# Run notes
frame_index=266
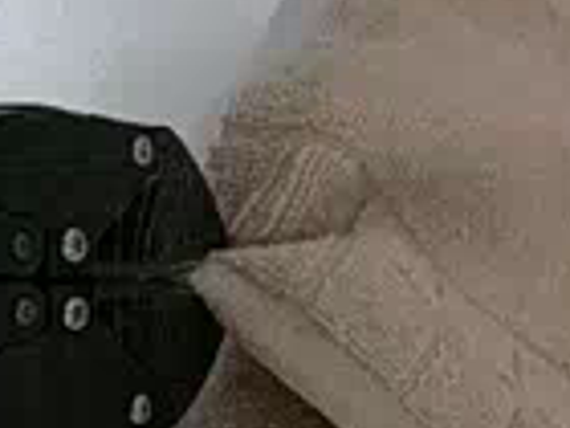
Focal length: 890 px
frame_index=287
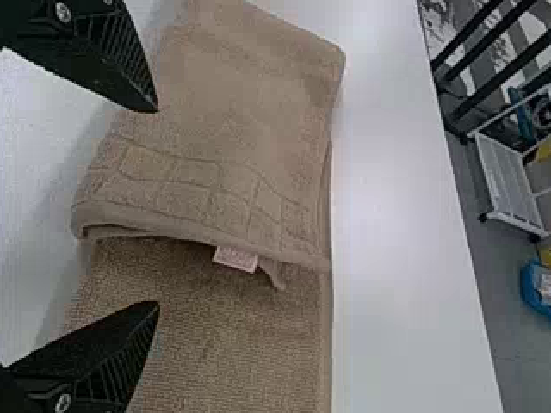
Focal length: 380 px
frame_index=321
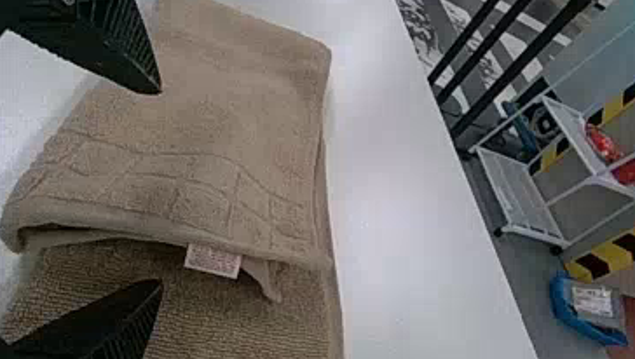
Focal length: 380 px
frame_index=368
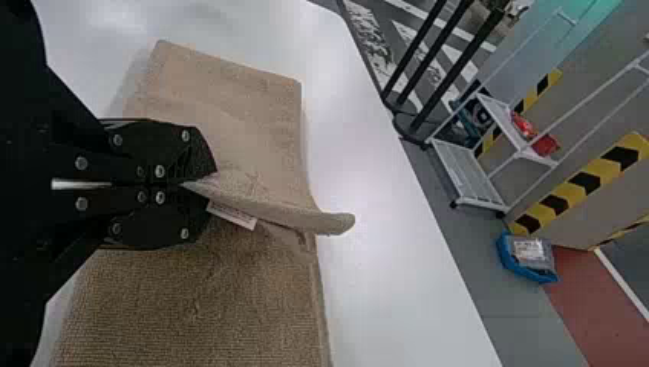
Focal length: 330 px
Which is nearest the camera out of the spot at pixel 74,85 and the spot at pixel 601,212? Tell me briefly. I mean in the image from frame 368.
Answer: It's the spot at pixel 74,85.
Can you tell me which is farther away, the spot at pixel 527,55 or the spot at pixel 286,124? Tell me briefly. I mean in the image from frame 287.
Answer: Probably the spot at pixel 527,55.
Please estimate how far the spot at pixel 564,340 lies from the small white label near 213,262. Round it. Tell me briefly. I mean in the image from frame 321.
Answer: About 72 inches, straight-line.
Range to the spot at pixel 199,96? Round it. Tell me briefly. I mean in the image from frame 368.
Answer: That's 14 inches.
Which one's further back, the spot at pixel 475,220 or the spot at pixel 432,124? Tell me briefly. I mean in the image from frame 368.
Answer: The spot at pixel 432,124, I'd say.
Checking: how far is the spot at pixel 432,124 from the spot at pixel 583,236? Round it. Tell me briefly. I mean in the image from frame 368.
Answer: Just about 49 inches.
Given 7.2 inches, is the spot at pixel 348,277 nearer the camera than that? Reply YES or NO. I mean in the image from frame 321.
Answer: NO.
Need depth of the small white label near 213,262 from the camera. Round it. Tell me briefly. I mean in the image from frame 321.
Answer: It's roughly 8 inches from the lens.
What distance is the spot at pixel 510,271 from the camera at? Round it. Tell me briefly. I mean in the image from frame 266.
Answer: Approximately 10 inches.
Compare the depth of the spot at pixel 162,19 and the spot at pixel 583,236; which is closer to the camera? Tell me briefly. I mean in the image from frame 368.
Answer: Going with the spot at pixel 162,19.
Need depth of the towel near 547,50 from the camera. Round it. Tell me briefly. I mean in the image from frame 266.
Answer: 12 inches, roughly.
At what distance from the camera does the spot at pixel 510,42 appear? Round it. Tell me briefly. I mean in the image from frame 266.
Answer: Its depth is about 12 inches.
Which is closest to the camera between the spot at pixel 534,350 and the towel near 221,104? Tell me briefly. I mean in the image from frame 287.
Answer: Going with the towel near 221,104.
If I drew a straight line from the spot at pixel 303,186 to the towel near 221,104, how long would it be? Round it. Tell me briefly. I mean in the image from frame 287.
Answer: Straight line: 4 inches.
